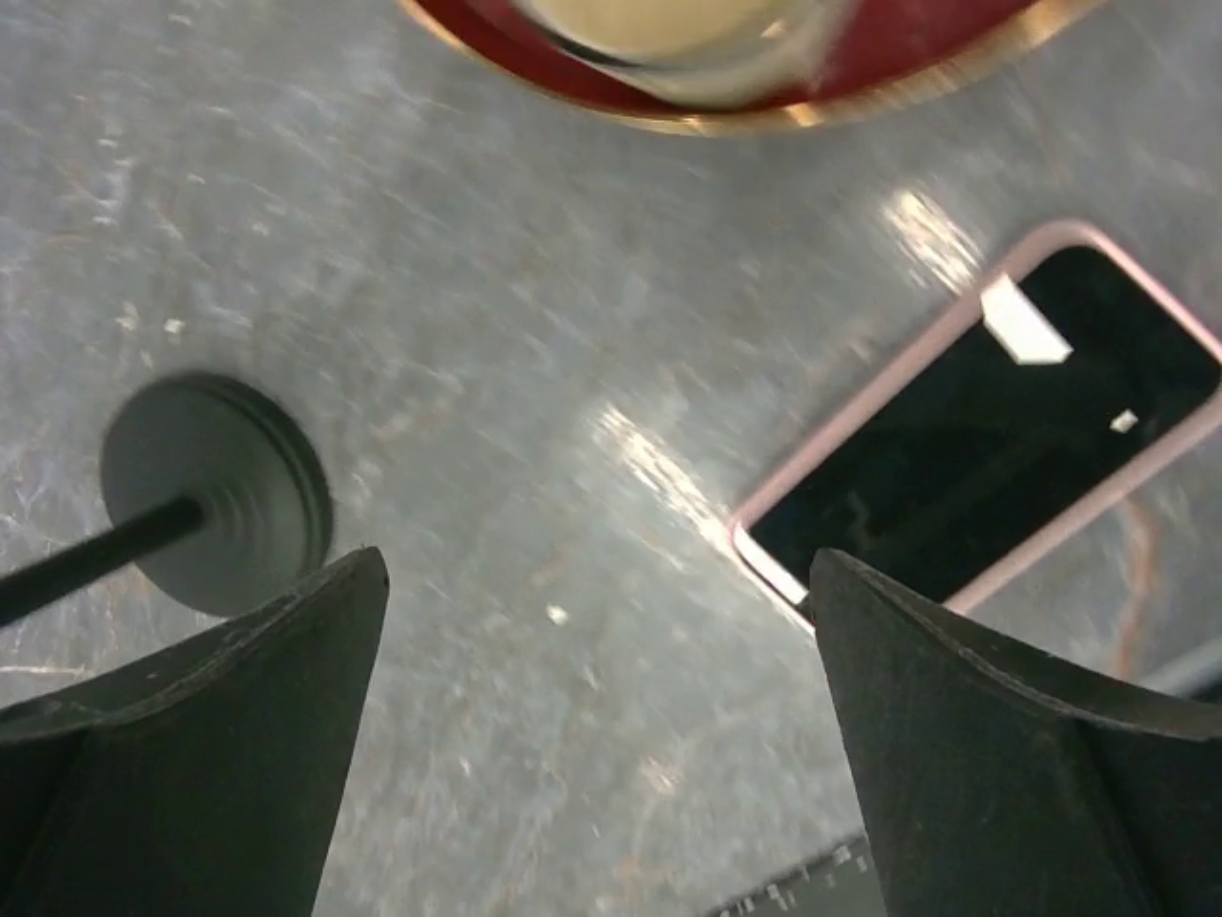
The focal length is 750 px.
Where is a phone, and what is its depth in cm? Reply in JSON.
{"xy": [1066, 377], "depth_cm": 22.4}
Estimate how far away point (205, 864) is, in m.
0.082
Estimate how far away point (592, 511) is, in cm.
29.0
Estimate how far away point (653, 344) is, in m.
0.264
